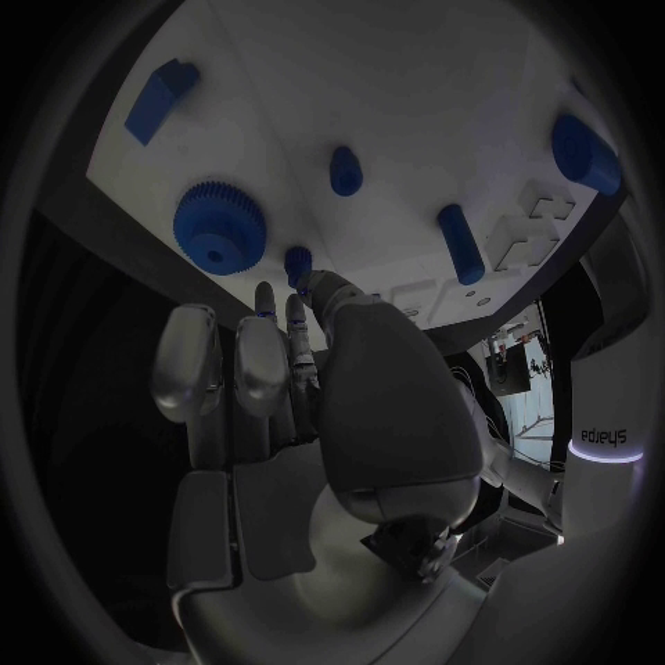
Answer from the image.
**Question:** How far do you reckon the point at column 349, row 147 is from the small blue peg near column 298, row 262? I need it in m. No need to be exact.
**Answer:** 0.08

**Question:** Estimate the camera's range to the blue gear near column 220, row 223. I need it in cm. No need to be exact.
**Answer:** 9

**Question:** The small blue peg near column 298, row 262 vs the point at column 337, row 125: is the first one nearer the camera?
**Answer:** no

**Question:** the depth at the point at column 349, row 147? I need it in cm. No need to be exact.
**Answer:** 6

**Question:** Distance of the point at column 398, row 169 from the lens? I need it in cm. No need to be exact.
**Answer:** 7

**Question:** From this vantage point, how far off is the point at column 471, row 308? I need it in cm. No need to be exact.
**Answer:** 24

